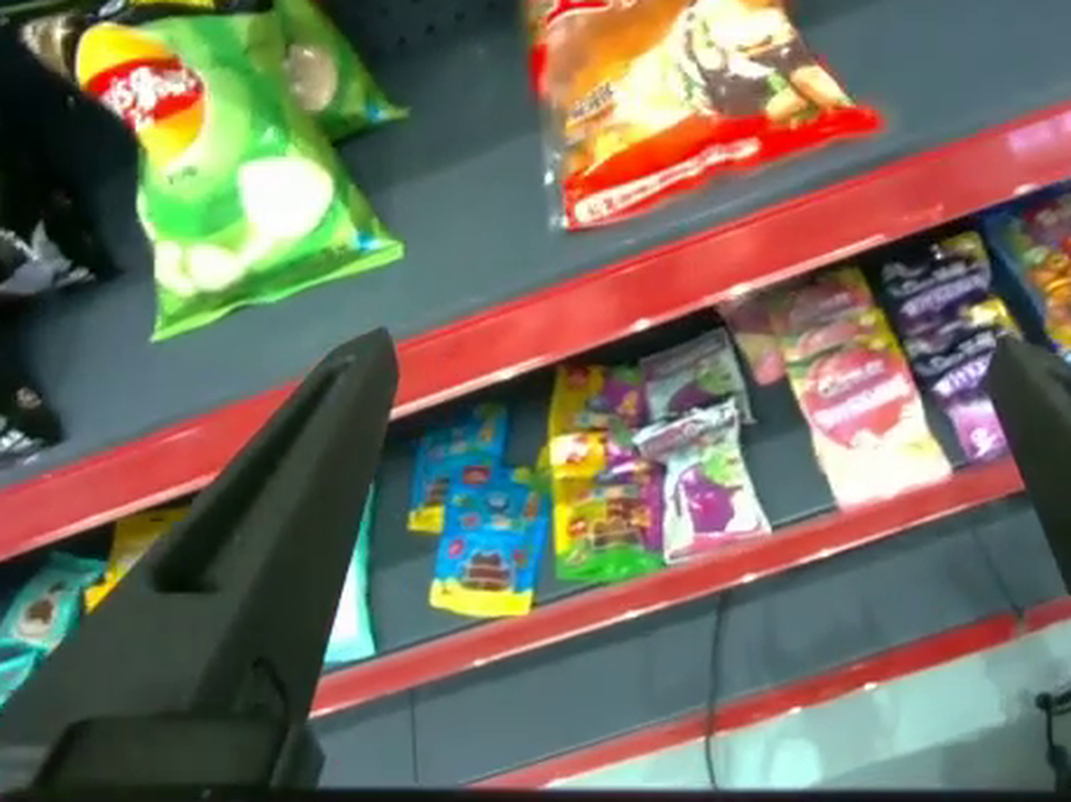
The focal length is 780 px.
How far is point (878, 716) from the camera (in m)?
1.056
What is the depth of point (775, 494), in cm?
77.5
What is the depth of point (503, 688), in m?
1.125
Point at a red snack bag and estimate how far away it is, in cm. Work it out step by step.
Pixel: (691, 90)
Edges: (542, 96), (806, 47)
Size in the image = √((806 − 542)² + (96 − 47)²) = 269 px
Actual size ≈ 14.7 cm
Depth = focal length × actual size ÷ size in the image = 780 × 14.7 ÷ 269 = 42.6 cm
